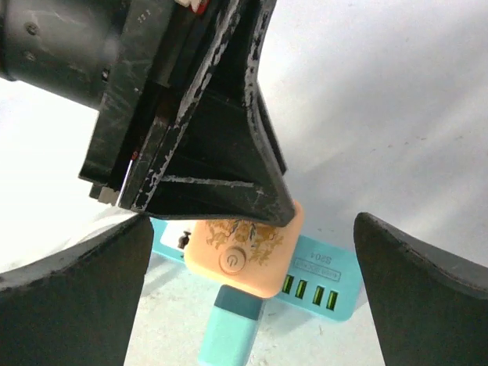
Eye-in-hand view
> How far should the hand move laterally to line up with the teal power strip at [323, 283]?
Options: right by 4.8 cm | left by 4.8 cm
right by 4.8 cm
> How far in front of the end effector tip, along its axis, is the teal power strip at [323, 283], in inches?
0.4 in
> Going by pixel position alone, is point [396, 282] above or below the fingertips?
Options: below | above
below
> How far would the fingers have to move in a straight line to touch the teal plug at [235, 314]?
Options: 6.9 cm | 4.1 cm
6.9 cm
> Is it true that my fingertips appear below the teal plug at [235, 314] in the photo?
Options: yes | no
no
